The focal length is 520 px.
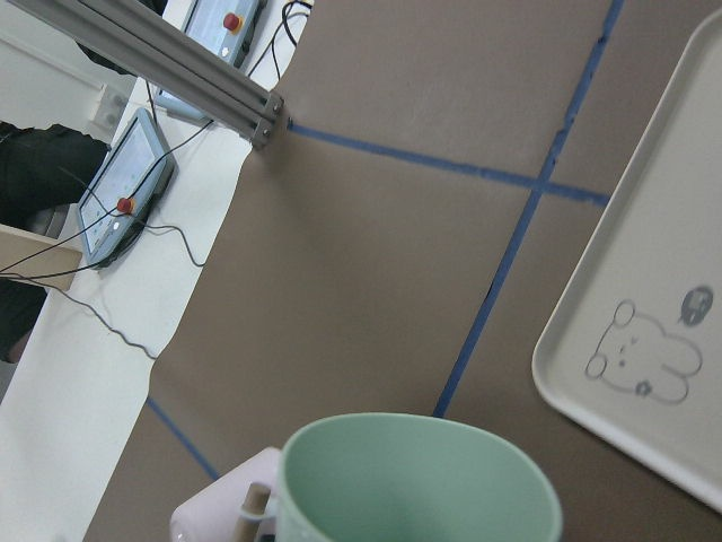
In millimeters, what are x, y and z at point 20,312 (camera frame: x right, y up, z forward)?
(-869, -97, 1334)

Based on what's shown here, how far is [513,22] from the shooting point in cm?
49.8

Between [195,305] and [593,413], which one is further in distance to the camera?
[195,305]

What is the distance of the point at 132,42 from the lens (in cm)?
53.1

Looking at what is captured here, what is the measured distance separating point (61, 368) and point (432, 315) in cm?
97.6

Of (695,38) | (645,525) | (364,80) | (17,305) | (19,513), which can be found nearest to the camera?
(645,525)

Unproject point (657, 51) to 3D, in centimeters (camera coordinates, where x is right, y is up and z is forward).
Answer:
(23.2, 17.5, 41.0)

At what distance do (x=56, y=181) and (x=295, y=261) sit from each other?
1.053 meters

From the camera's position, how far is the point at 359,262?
0.542 metres

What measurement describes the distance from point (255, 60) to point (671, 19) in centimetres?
70.1

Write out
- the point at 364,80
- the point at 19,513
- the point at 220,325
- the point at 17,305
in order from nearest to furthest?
1. the point at 364,80
2. the point at 220,325
3. the point at 19,513
4. the point at 17,305

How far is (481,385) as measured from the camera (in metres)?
0.431

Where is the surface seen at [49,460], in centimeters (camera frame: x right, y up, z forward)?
(-63.2, -37.6, 105.6)

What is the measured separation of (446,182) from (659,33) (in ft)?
0.674

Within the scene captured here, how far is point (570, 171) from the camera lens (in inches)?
16.91

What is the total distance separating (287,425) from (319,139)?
329mm

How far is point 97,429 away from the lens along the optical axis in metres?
0.975

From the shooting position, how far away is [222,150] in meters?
0.947

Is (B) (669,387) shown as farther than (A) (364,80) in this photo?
No

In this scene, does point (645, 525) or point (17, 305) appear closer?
point (645, 525)

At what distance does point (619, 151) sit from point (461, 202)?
0.446ft

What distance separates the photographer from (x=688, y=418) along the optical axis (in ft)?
1.107

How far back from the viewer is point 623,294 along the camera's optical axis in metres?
0.380
